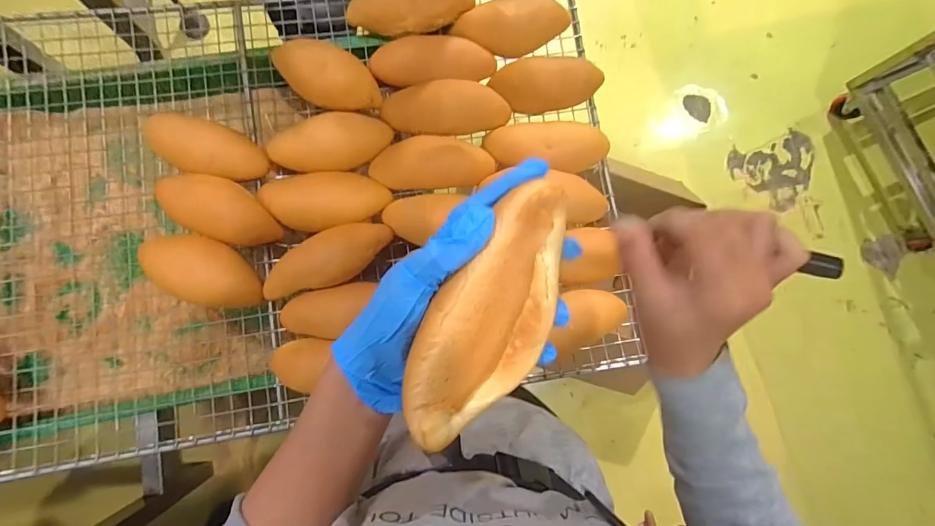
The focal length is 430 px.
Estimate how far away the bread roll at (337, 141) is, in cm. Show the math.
Opposite edges: (267, 143), (393, 140)
Actual size ≈ 15.0 cm
Size in the image = sqrt((393 - 267)^2 + (143 - 140)^2) = 126 px
Distance = focal length * actual size / size in the image = 430 * 15.0 / 126 = 51.2 cm
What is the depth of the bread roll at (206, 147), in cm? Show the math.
Opposite edges: (143, 136), (267, 157)
Actual size ≈ 14.8 cm
Size in the image = sqrt((267 - 143)^2 + (157 - 136)^2) = 126 px
Distance = focal length * actual size / size in the image = 430 * 14.8 / 126 = 50.5 cm
